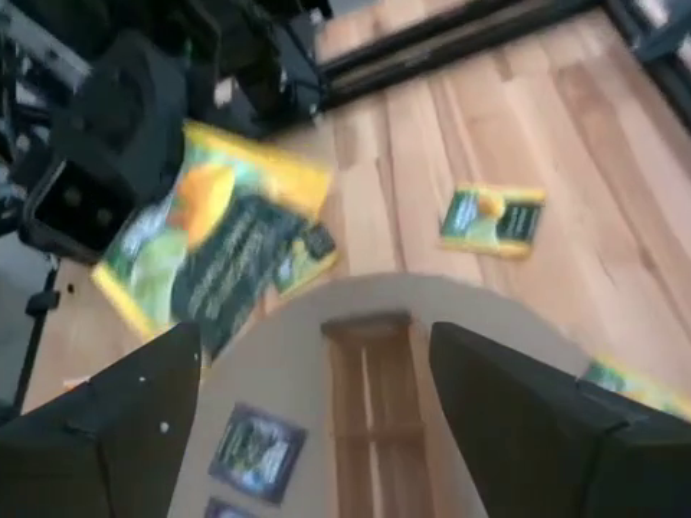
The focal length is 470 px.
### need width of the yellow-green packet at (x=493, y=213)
0.076 m

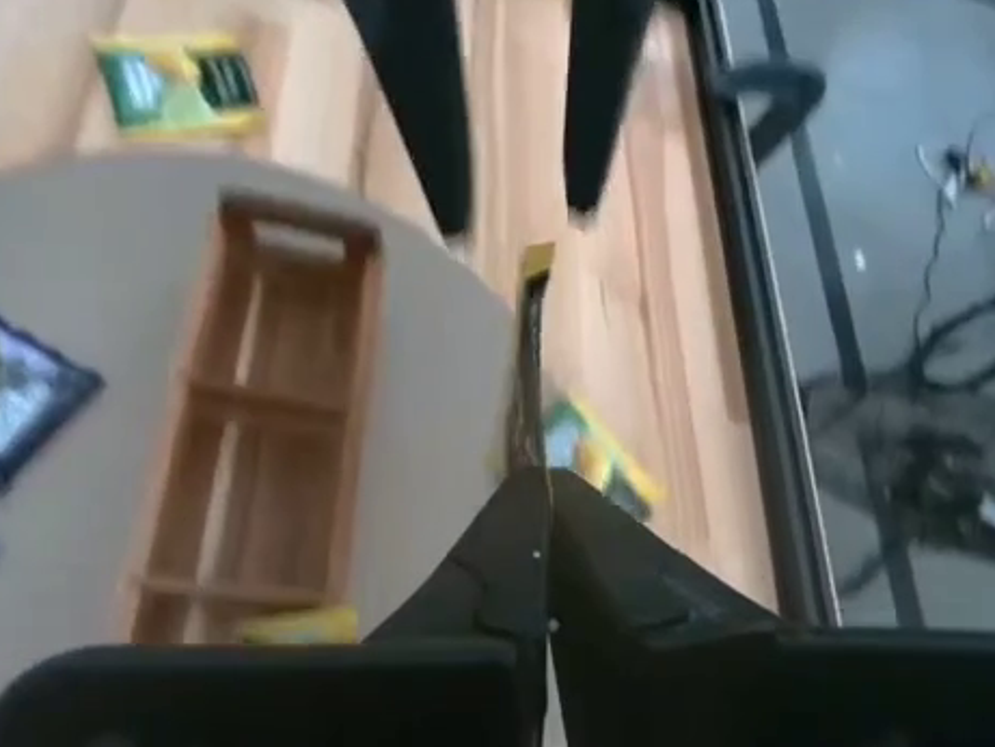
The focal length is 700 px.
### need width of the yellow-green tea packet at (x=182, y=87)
0.075 m

